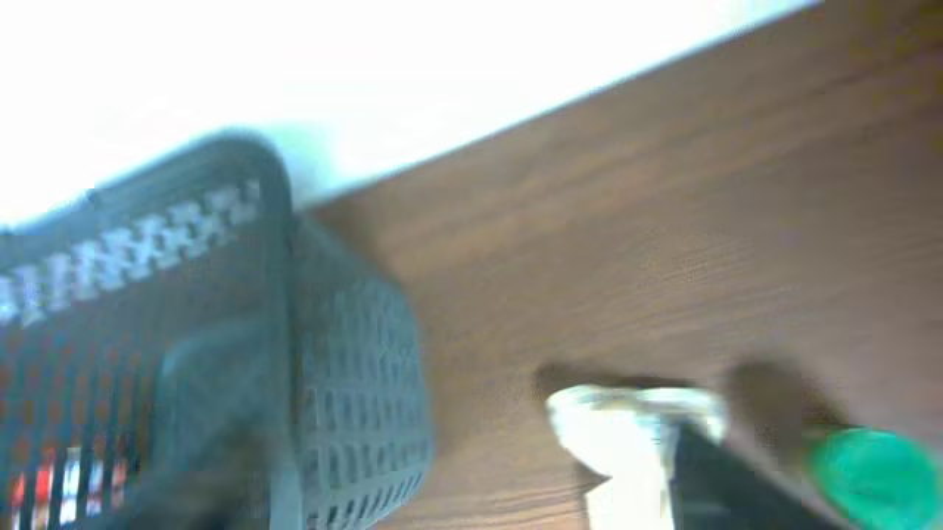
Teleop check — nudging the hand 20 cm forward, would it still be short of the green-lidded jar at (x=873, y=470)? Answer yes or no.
no
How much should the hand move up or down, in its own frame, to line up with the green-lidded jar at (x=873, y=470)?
The gripper should go 17.8 cm down.
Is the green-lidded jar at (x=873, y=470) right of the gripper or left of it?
Easy: right.
